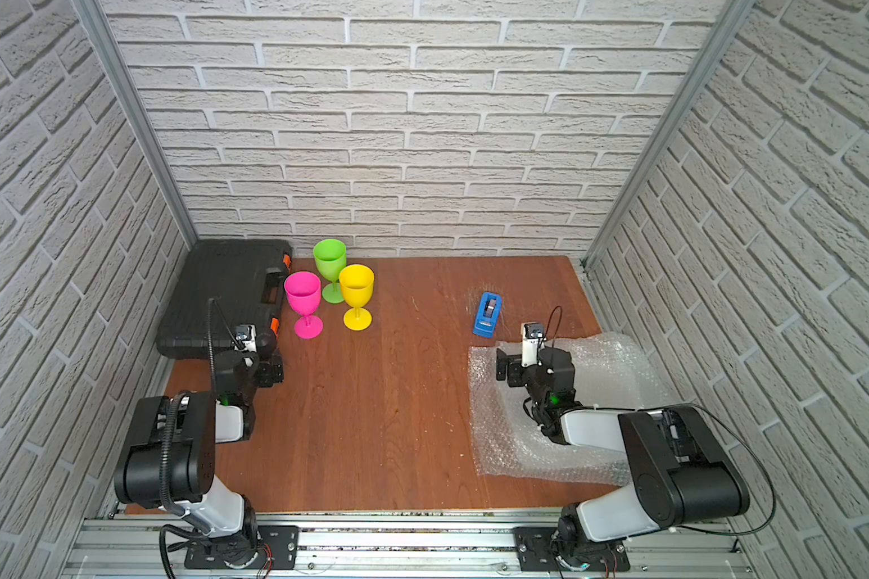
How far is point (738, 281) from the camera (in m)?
0.75
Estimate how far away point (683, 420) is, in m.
0.50
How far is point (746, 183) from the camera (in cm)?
73.7
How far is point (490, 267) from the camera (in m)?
1.22
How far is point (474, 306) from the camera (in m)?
1.11
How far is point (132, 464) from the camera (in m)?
0.46
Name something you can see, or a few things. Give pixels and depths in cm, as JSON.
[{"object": "yellow plastic wine glass", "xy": [357, 280], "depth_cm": 100.1}, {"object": "black plastic tool case", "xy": [210, 265], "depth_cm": 111.5}, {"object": "green plastic wine glass", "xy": [330, 254], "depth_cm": 104.9}, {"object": "pink plastic wine glass", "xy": [304, 292], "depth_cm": 94.1}]
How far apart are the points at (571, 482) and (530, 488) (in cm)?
8.2
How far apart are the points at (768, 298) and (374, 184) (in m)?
0.83
